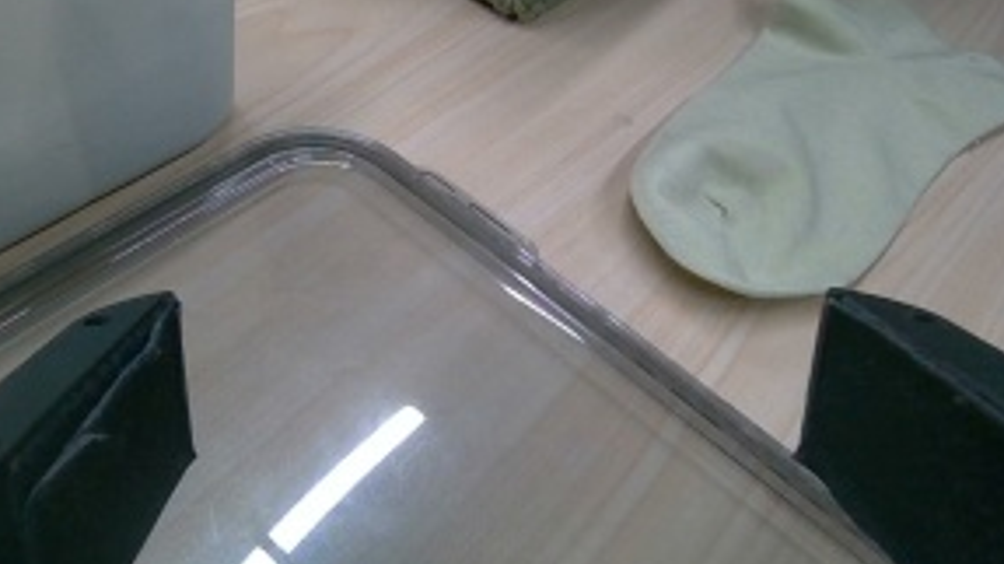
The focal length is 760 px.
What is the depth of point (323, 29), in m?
0.248
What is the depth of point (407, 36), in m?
0.251
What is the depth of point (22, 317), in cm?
16.7
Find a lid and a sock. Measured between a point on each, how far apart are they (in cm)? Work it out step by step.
Lid: at (481, 516), depth ~ 15.4 cm
Sock: at (785, 169), depth ~ 23.1 cm
Gap across the image ~ 12.8 cm
Depth gap = 23.1 - 15.4 = 7.7 cm
Distance = sqrt(gap across the image**2 + depth gap**2) = sqrt(12.8**2 + 7.7**2) = 14.9 cm
